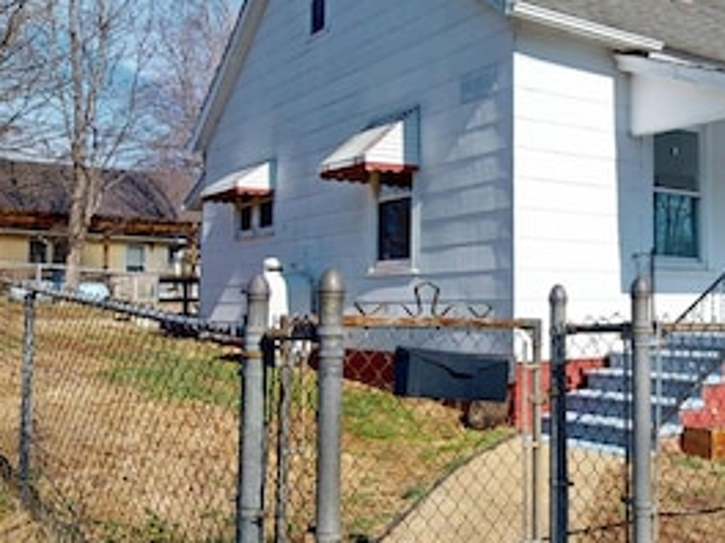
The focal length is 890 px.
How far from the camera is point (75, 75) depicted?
79.1ft

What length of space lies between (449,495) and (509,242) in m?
3.41

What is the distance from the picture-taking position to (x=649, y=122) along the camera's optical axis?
904cm

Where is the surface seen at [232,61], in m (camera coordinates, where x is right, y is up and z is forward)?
(-1.98, 3.34, 14.69)

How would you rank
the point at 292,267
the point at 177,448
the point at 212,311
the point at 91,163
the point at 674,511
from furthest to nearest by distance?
1. the point at 91,163
2. the point at 212,311
3. the point at 292,267
4. the point at 177,448
5. the point at 674,511

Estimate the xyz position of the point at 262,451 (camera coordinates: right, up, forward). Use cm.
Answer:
(-29, -55, 289)

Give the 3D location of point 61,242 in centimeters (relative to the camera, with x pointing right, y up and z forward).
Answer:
(-1018, 106, 3369)

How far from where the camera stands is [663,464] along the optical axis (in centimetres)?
667

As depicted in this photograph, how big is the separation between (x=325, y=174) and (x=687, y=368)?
460 cm

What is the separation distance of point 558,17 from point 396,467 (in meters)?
4.59

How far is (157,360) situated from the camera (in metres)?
11.1

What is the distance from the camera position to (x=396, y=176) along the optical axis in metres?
10.3

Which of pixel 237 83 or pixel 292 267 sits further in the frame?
pixel 237 83

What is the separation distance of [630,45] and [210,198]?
7.01 m

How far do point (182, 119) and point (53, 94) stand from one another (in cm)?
680

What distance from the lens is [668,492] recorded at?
19.5ft

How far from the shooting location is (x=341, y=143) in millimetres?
11565

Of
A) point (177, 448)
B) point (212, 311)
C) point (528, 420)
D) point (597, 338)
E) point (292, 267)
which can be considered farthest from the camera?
point (212, 311)

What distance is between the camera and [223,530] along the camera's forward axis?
5.13 m

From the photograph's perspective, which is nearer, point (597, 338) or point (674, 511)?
point (674, 511)

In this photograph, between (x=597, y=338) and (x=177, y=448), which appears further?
(x=597, y=338)

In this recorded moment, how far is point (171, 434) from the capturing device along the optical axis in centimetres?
737

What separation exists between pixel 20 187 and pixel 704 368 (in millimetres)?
31148
